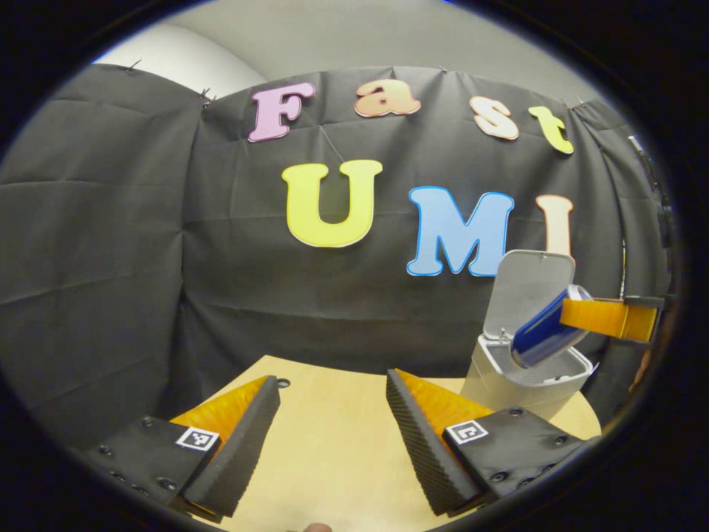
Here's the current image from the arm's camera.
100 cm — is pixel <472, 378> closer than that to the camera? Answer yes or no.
Yes
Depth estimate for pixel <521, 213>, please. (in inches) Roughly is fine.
28 in
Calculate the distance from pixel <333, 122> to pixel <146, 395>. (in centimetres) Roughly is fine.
154 cm
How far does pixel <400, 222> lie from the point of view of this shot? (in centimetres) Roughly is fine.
78 cm
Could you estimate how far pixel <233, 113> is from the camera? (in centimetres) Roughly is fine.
82 cm
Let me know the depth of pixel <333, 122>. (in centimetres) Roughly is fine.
82 cm
